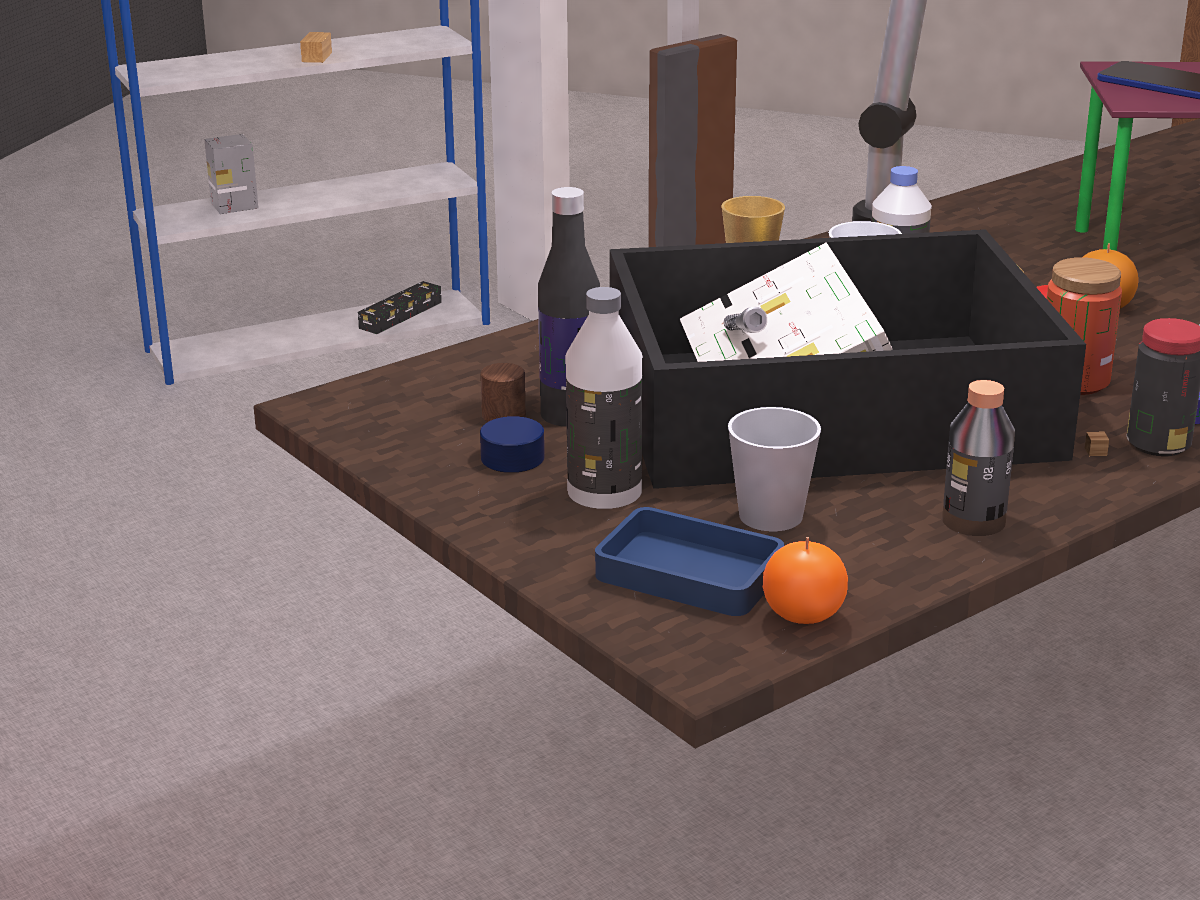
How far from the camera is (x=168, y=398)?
355.0 centimetres

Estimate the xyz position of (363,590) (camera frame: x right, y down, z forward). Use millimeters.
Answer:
(-364, 216, 2936)

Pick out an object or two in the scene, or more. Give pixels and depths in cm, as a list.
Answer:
- cylinder (502, 391): 185.9 cm
- block (1096, 443): 180.4 cm

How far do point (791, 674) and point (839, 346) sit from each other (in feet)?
1.274

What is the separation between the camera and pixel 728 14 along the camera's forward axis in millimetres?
5046

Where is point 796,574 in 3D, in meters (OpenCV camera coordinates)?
(0.156, 0.099, 1.516)

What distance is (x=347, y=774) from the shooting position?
2.521 metres

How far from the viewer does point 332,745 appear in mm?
2579

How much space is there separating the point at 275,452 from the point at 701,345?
1.612 metres

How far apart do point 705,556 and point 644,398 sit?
0.661ft

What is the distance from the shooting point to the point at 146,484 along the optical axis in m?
3.248

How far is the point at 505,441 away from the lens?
177.8cm

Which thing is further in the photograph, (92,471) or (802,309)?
(92,471)

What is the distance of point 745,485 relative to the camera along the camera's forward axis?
167.1 centimetres

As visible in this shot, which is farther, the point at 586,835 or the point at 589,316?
the point at 586,835

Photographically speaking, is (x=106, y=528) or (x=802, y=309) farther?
(x=106, y=528)

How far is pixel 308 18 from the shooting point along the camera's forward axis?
17.969 feet

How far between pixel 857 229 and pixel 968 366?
1.424 feet
